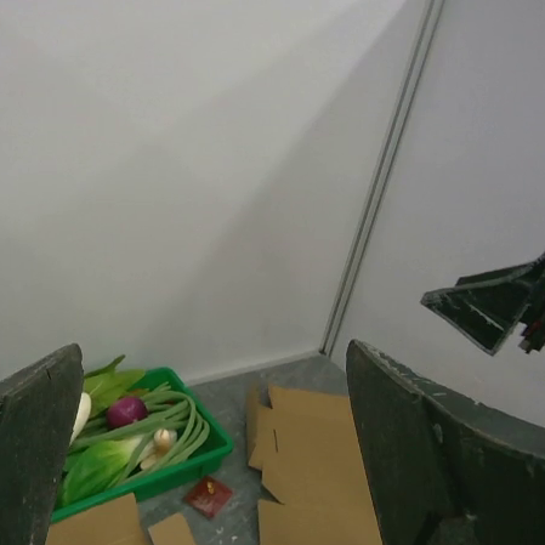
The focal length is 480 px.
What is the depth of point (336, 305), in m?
1.217
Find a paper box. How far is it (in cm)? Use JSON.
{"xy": [318, 531], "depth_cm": 76.1}
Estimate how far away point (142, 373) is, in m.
0.856
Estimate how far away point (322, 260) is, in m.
1.117
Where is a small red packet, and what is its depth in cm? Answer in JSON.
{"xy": [208, 497], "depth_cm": 78.4}
